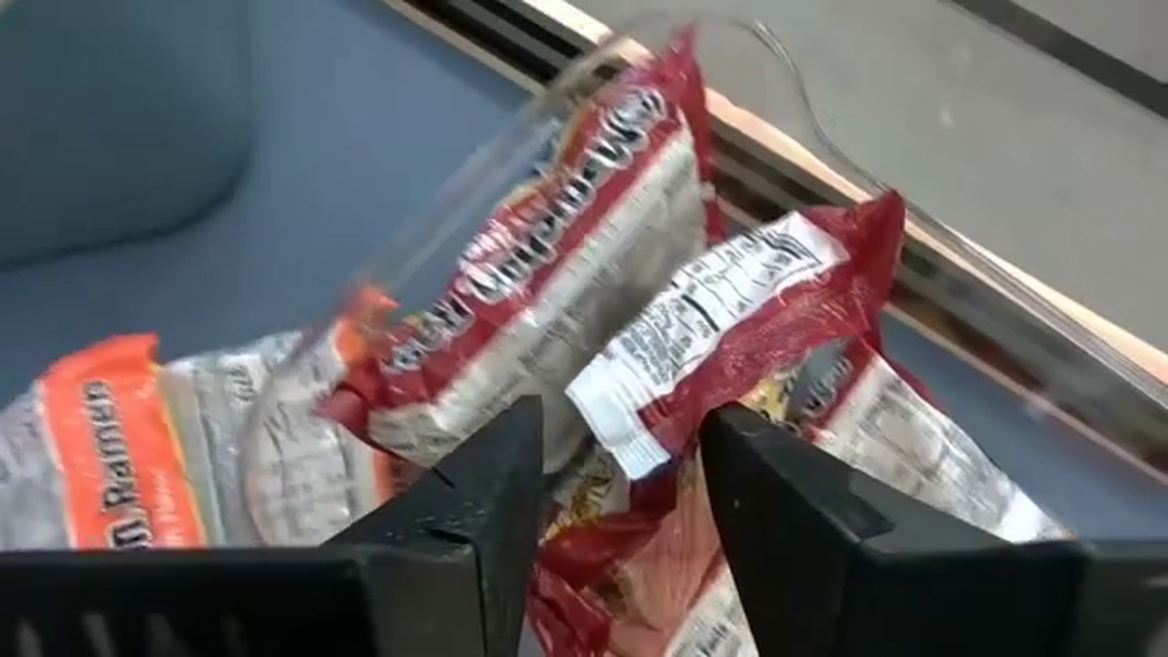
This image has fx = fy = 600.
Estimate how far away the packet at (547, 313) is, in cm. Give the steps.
Real size ~ 10.7 cm
Edges: (419, 462), (707, 129)
Apparent size = sqrt((707 - 419)**2 + (462 - 129)**2) = 440 px
Distance = focal length * real size / apparent size = 600 * 10.7 / 440 = 14.6 cm
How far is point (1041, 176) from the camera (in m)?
1.143
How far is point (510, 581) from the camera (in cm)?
7.6
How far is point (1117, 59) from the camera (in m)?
1.213
